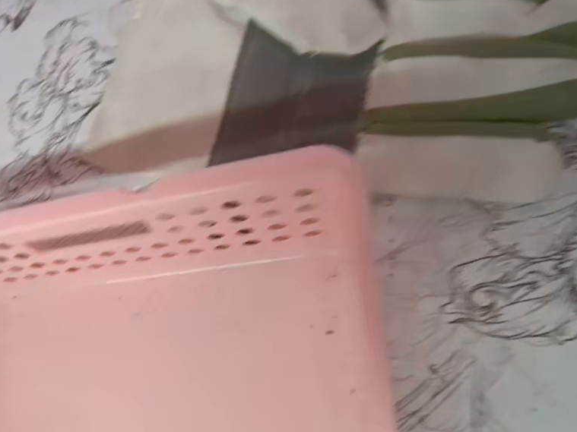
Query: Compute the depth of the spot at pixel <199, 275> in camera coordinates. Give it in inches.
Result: Approximately 11.3 inches.
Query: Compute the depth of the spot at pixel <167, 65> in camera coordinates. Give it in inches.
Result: Approximately 12.9 inches.
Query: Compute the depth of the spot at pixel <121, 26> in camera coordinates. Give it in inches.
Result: Approximately 13.8 inches.
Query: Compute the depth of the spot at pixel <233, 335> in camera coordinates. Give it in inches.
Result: Approximately 10.8 inches.
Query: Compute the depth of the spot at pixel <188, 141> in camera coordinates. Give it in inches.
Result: Approximately 12.2 inches.
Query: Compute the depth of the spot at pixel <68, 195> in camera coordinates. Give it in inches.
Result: Approximately 12.5 inches.
